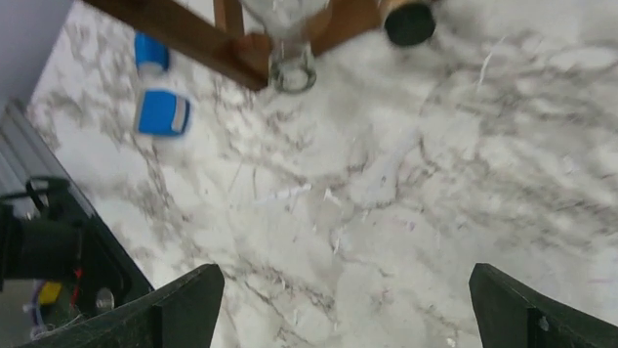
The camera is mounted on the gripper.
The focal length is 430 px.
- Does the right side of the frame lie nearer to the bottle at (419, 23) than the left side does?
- yes
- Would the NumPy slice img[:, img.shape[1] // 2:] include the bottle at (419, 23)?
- yes
